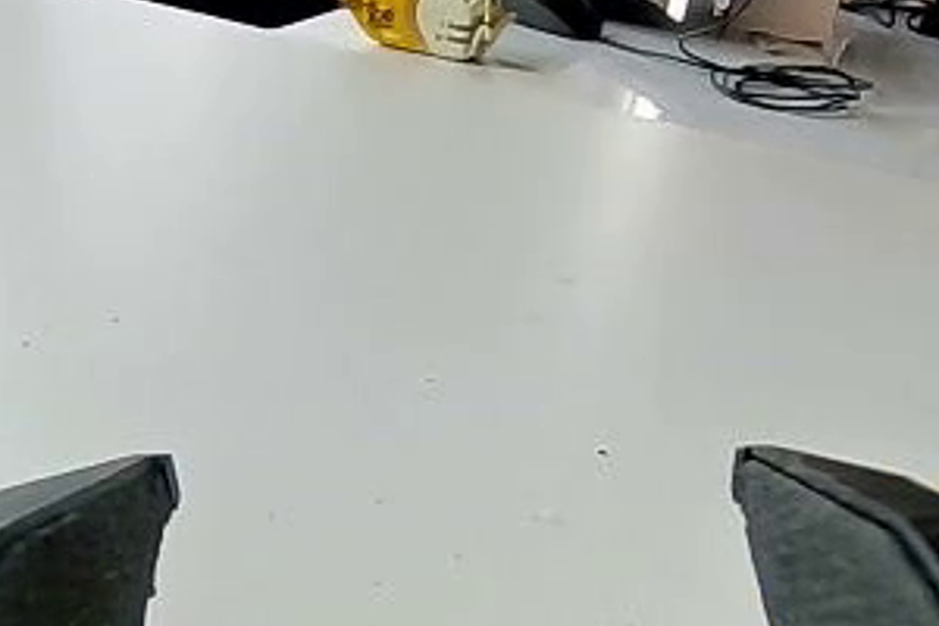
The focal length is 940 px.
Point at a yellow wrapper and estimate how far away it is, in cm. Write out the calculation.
Pixel: (411, 10)
Opposite edges: (341, 1), (505, 27)
Size in the image = √((505 − 341)² + (27 − 1)²) = 166 px
True size ≈ 10.2 cm
Distance = focal length × true size ÷ size in the image = 940 × 10.2 ÷ 166 = 57.8 cm
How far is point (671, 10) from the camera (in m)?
0.909
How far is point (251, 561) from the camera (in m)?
0.197
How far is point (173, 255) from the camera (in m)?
0.308
